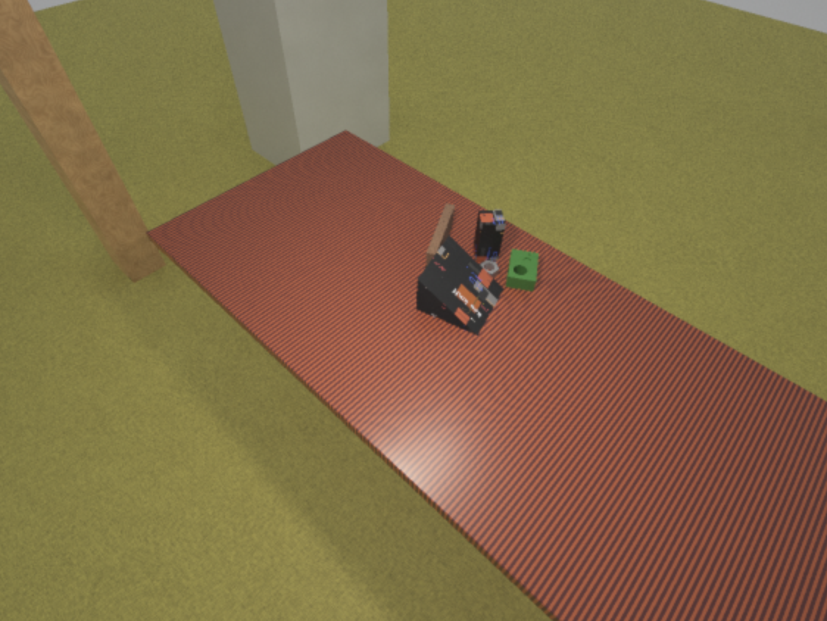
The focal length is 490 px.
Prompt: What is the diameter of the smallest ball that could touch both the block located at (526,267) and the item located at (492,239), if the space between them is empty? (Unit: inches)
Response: 1.0

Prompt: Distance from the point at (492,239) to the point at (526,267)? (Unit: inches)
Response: 3.9

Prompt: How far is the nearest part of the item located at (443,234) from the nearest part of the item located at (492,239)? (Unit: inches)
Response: 2.6

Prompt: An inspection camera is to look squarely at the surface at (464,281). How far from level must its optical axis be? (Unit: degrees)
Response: 56

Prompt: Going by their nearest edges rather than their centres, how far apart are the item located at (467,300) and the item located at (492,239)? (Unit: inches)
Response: 1.9

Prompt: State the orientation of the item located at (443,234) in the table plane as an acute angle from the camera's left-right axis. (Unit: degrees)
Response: 74

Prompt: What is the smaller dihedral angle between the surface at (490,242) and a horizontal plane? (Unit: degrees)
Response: 90

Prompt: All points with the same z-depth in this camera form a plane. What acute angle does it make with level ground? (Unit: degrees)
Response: 39

